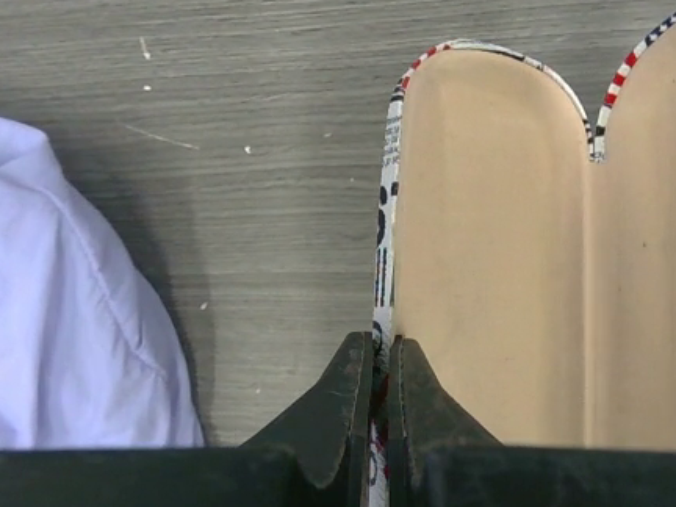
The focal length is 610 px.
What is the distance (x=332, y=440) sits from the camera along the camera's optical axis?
0.275 ft

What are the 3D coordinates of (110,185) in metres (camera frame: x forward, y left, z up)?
(0.292, 0.104, 0.031)

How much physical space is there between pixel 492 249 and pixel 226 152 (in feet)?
0.492

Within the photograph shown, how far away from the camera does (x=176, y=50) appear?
0.930 feet

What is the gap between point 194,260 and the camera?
28.3cm

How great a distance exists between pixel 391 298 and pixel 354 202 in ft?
0.428

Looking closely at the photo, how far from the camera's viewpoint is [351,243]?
0.266m

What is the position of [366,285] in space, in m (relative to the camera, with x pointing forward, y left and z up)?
(0.265, -0.013, -0.014)

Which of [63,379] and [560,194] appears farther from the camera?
[63,379]

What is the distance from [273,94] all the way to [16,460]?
25.2 cm

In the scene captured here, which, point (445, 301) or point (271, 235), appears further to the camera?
point (271, 235)

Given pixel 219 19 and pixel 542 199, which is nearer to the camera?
pixel 542 199

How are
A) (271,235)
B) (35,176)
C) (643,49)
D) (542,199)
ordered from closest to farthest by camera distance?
(643,49) < (542,199) < (35,176) < (271,235)

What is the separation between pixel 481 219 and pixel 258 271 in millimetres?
132

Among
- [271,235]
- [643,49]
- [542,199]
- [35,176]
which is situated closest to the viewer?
[643,49]

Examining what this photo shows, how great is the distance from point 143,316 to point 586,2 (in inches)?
8.59

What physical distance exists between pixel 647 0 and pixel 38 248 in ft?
0.816

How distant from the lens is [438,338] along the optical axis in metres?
0.157

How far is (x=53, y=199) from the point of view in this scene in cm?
22.9

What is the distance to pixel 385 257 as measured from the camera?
14.2 centimetres

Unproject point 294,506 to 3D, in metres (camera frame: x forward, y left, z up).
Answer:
(0.040, 0.003, -0.017)

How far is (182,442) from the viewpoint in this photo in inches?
10.57

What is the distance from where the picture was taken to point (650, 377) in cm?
14.8
